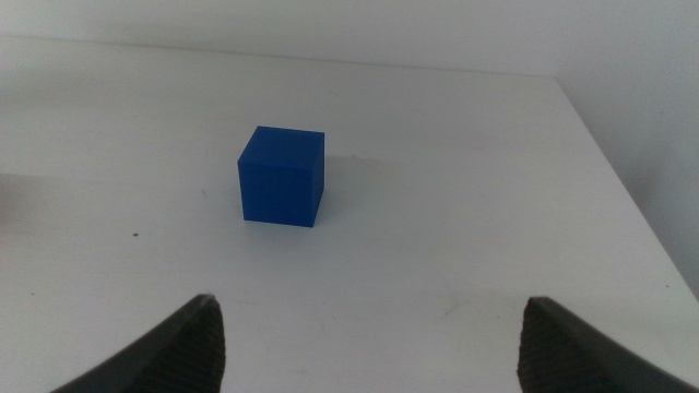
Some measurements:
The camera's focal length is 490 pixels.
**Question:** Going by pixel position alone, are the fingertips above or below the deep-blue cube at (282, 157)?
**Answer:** Below.

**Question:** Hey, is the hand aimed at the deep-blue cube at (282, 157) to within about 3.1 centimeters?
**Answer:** No.

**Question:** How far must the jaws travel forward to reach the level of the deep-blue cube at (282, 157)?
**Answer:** About 23.2 centimeters.

